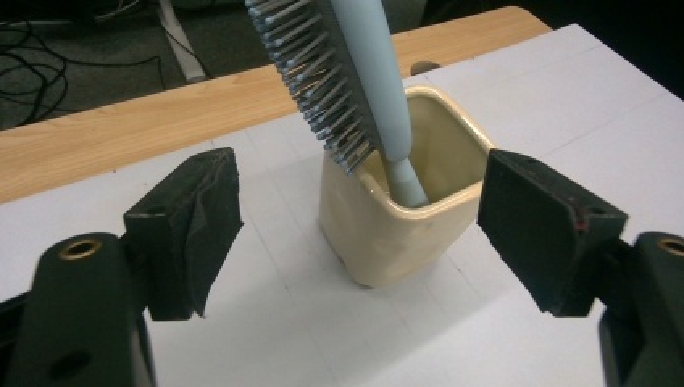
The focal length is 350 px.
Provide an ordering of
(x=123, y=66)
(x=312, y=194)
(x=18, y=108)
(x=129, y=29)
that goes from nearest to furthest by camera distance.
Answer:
(x=312, y=194) → (x=18, y=108) → (x=123, y=66) → (x=129, y=29)

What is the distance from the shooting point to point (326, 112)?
0.133m

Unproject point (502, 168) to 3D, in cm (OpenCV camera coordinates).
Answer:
(4.4, -0.7, 9.5)

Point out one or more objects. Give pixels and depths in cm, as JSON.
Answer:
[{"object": "brush", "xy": [355, 83], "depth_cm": 12.5}, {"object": "cup", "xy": [396, 212], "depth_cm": 16.3}]

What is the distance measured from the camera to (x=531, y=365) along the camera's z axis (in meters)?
0.237

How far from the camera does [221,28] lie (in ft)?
4.965

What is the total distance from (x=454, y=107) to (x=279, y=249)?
156mm

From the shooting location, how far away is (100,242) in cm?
6.9

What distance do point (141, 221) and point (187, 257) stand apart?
12mm

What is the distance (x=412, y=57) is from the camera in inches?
17.33

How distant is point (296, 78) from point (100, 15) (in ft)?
5.670

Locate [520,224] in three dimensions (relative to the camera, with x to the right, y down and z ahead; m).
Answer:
(0.045, 0.008, 0.089)

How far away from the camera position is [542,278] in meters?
0.082

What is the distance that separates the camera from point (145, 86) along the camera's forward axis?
4.171 ft

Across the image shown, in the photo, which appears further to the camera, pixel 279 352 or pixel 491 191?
pixel 279 352

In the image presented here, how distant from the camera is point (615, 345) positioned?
6.6 cm

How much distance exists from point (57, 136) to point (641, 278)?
407mm

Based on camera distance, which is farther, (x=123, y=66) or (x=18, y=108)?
(x=123, y=66)
